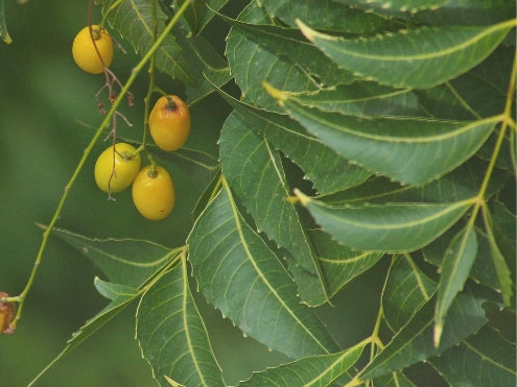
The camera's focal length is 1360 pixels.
### would the cluster of fruit at (126, 155) be more than 3 inches across
[A] Yes
[B] No
B

### Depth reading at the ripe yellow fruit at (169, 122)?
[A] 6.9 inches
[B] 14.4 inches
B

### Length of the cluster of fruit at (126, 155)?
[A] 2.2 inches
[B] 3.2 inches
A

### Give the depth of the cluster of fruit at (126, 155) relative to the camera.
[A] 7.7 inches
[B] 14.7 inches
B

